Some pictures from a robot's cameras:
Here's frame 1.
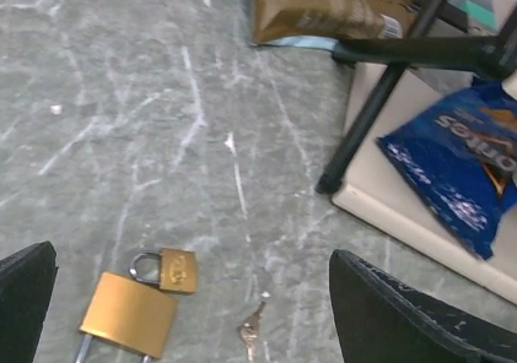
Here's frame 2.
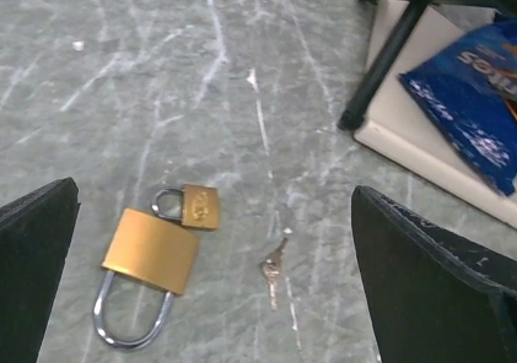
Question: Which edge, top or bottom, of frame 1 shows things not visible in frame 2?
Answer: top

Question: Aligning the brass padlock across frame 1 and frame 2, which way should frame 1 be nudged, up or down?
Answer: up

